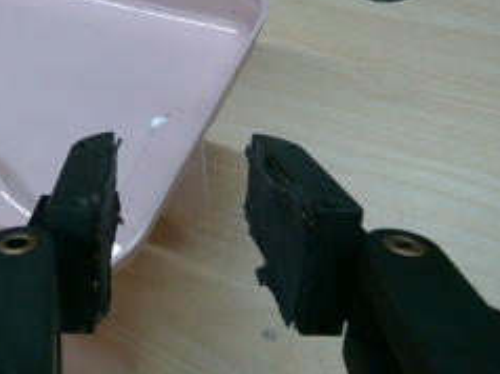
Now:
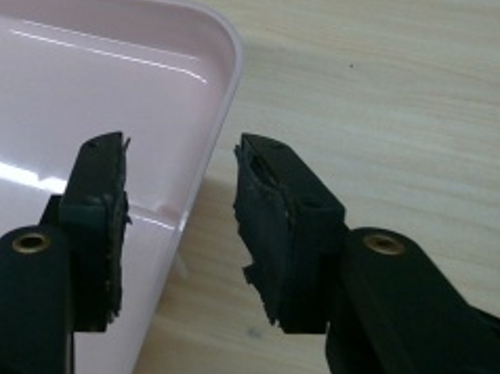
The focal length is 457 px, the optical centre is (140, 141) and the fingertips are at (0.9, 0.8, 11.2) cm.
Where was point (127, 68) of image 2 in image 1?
[174, 30]
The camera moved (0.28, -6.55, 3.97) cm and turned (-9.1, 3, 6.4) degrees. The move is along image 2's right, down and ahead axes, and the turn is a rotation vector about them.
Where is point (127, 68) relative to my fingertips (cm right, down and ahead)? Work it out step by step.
Same point in image 1: (174, 30)
Lens distortion: small
Without the rotation = (174, 30) rotated by (9.1, -3, -6.4) degrees = (134, -52)
Shift in y = -52 - 68 = -120 px
Pixels from centre = -52 - 141 = -193 px
Depth = (focal length × move down - pixels from centre × move ahead) / shift = (457 × (-6.55) - (-193) × 3.97) / (-120) = (-2993.35 - (-766.21)) / (-120) = -2227.14 / (-120) = 18.6 cm
Right of the camera = (x - centre x) × depth / focal length = (127 - 140) × 18.6 / 457 = -0.5 cm
Down from the camera = (y - centre y) × depth / focal length = (68 - 141) × 18.6 / 457 = -3.0 cm
Offset = (right, down, depth) - fingertips = (-0.5, -3.0, 18.6) - (0.9, 0.8, 11.2) = (-1.4, -3.8, 7.4) cm
Would the fingertips close on that exact spot? no
